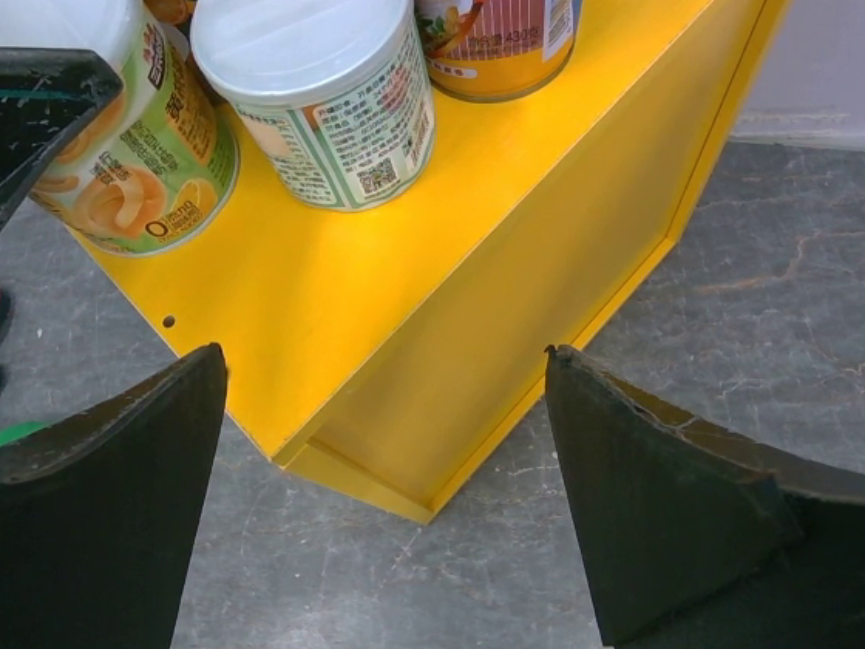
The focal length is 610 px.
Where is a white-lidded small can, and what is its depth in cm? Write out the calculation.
Position in the image: (303, 25)
Edge pixels: (216, 90), (421, 49)
Span in the image = √((421 - 216)² + (90 - 49)²) = 209 px
Actual span ≈ 6.3 cm
Distance from the camera = focal length · actual span / span in the image = 610 · 6.3 / 209 = 18.4 cm
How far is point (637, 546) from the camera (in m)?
0.09
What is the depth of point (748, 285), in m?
0.53
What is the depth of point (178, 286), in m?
0.23
